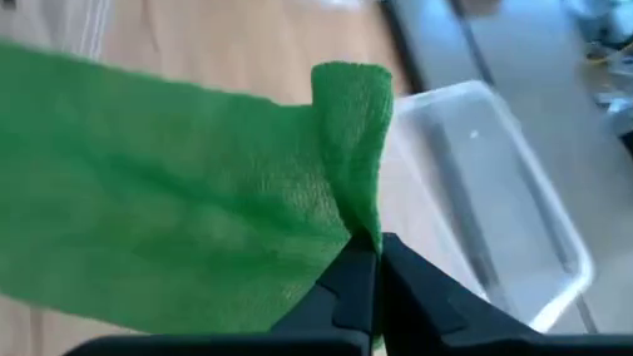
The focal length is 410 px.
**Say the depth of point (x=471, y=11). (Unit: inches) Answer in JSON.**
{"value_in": 95.0}

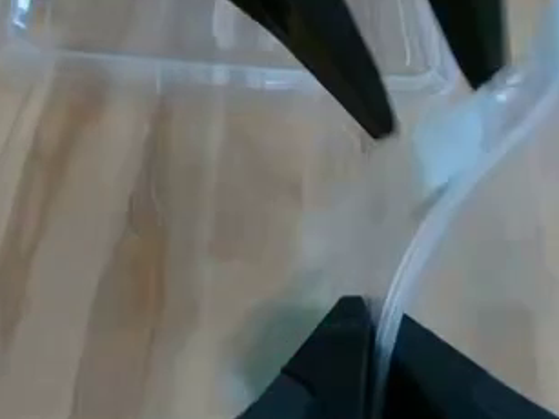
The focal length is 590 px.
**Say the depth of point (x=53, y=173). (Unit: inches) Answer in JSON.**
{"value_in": 11.2}

